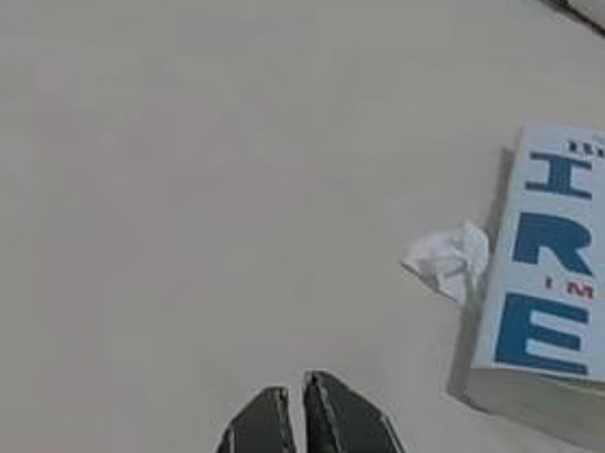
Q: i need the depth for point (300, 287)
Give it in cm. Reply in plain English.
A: Somewhere near 28.6 centimeters.
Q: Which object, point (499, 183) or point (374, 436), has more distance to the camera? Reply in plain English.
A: Point (499, 183), it's more distant.
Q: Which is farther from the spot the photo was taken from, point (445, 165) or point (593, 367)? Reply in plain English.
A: Point (445, 165) lies farther out.
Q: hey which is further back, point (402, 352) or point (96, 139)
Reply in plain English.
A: Point (96, 139) is the more distant one.
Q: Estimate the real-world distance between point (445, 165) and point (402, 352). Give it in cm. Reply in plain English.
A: The distance is about 13.3 centimeters.
